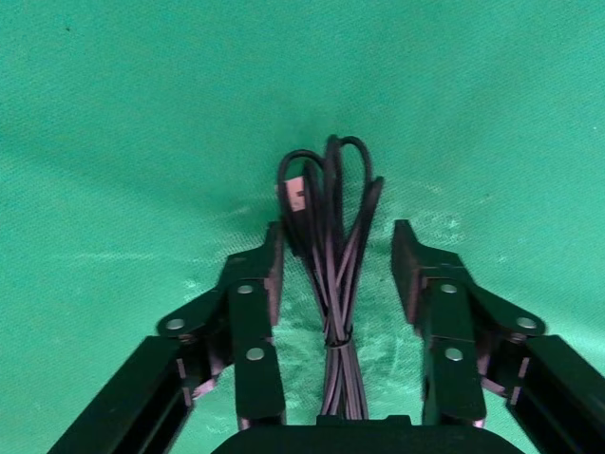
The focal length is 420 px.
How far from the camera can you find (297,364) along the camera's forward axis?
0.177 metres

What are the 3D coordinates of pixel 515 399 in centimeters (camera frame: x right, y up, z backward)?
(5.7, -4.6, -10.7)

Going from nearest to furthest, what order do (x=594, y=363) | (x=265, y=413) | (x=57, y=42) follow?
(x=265, y=413) → (x=57, y=42) → (x=594, y=363)

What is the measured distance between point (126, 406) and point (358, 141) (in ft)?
0.378

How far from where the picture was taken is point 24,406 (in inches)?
6.59

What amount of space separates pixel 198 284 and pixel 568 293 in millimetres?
165

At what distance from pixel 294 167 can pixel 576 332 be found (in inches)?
6.09

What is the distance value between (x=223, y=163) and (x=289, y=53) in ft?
0.152

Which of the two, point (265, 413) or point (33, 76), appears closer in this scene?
point (265, 413)

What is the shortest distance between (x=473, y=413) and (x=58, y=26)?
0.544 feet

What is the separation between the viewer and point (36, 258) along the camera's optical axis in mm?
155

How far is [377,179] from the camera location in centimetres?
15.8

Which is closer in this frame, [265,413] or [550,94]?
[265,413]

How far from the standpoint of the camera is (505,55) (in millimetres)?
158

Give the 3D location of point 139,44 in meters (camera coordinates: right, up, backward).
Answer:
(-0.056, 0.063, -0.143)

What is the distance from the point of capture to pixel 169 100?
0.148 meters

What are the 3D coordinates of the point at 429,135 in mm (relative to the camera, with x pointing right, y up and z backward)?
(50, 36, -161)

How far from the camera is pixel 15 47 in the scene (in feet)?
0.457

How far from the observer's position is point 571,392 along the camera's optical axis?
0.278 ft

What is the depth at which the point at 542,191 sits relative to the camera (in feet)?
0.565

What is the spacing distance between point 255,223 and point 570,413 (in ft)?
0.377

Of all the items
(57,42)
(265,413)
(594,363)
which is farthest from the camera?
(594,363)

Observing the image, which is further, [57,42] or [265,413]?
[57,42]
